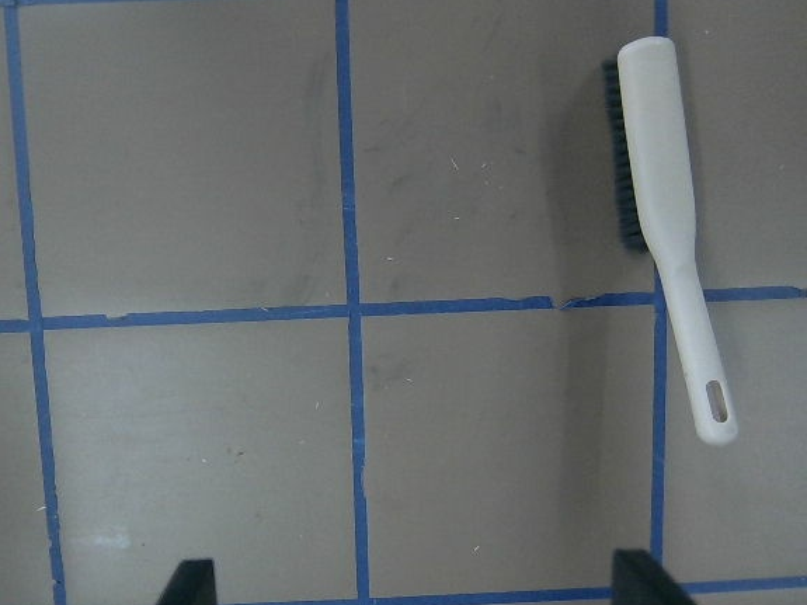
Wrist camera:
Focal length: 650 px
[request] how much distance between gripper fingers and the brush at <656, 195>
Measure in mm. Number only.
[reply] 375
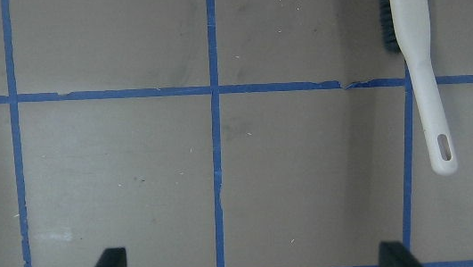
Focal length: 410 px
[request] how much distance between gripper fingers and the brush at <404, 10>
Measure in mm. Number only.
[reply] 377
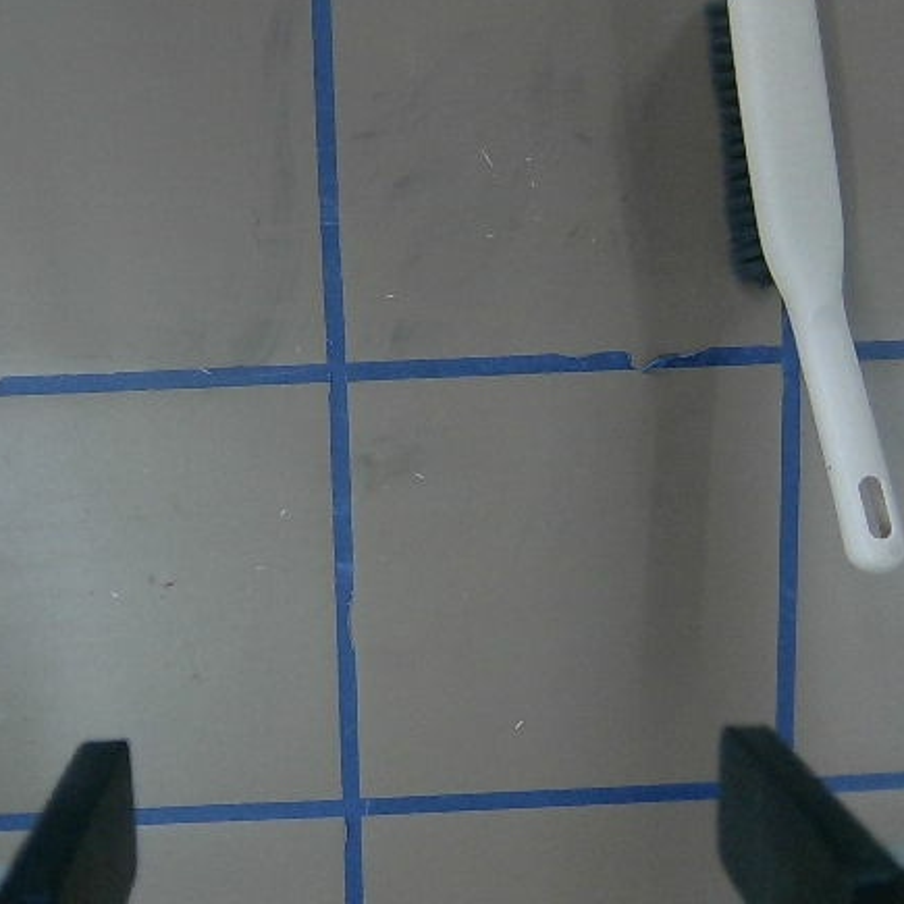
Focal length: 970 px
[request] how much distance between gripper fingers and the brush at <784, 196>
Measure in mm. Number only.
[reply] 376
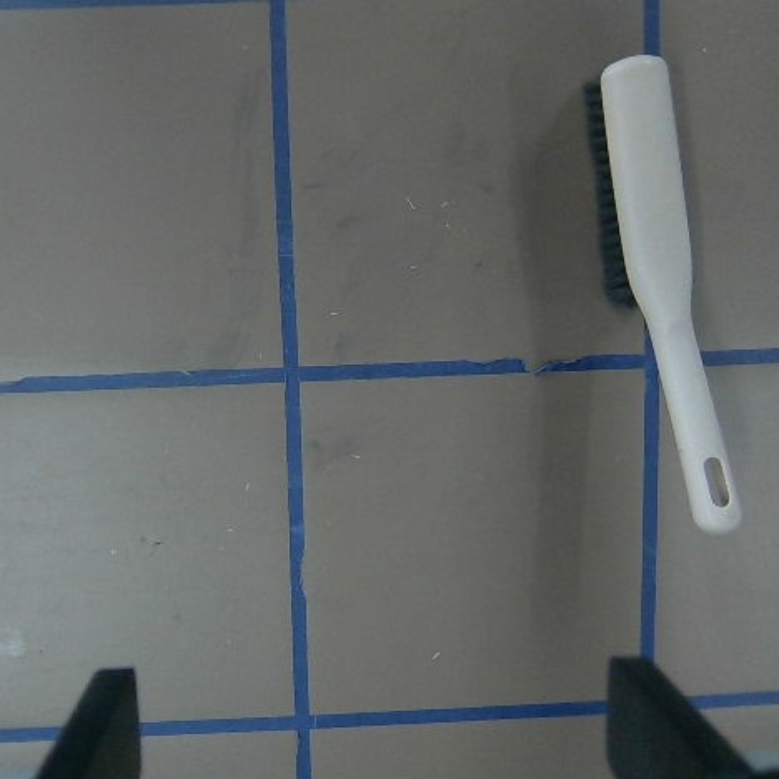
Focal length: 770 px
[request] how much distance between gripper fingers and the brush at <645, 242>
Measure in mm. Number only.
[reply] 374
